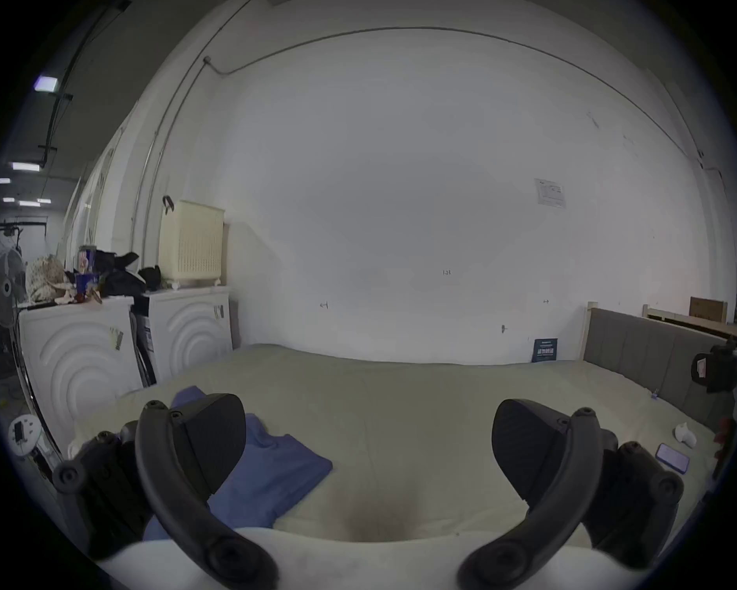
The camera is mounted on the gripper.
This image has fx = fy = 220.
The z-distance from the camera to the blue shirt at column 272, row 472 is 34.0 centimetres.
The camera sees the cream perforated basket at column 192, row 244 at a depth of 97.6 centimetres.
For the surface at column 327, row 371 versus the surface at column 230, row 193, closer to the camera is the surface at column 327, row 371.
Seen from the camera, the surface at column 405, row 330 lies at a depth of 112.6 centimetres.
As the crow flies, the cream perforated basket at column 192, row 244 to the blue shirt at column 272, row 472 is 120.8 centimetres.
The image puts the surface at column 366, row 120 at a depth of 108.4 centimetres.
